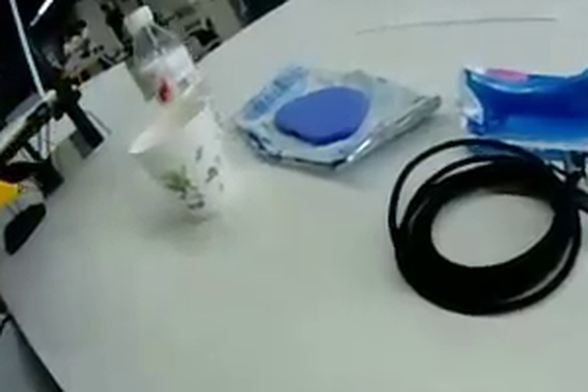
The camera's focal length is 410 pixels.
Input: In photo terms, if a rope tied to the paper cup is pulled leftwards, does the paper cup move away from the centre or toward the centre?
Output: away from the centre
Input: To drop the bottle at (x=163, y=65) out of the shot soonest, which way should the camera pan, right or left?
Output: right
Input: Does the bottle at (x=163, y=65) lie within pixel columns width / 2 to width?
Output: no
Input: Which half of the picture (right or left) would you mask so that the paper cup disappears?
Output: left
